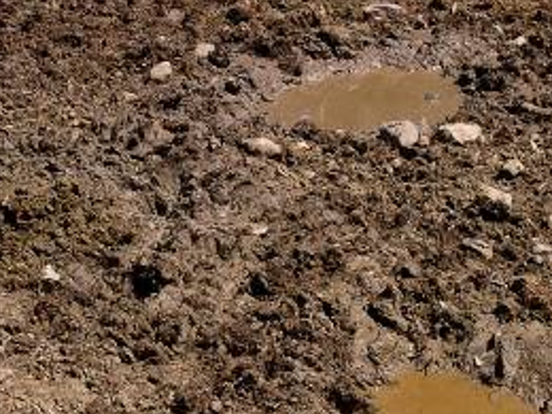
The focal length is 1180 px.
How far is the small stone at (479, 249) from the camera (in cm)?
521.5
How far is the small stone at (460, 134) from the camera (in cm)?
595.3
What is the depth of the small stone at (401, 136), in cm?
594.3
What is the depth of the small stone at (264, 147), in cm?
586.7
